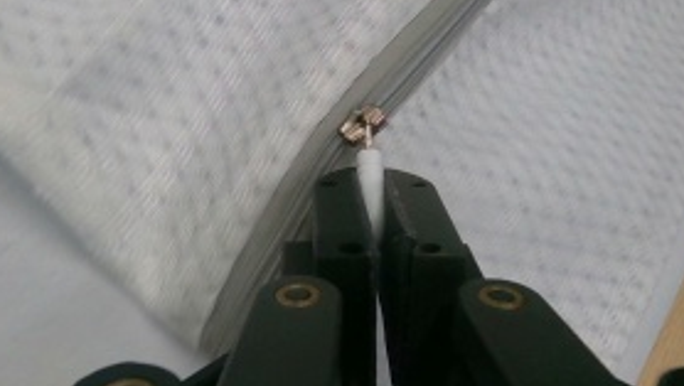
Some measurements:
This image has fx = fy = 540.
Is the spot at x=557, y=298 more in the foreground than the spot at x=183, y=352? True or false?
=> false
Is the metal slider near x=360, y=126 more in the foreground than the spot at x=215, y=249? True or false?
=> false
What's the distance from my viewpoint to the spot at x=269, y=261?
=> Somewhere near 4.4 inches.
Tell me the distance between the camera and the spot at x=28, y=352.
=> It's about 3.9 inches away.
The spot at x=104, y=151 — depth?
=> 4.7 inches.
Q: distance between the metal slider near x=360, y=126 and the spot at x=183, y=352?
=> 2.6 inches
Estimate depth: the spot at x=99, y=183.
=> Depth: 4.6 inches.
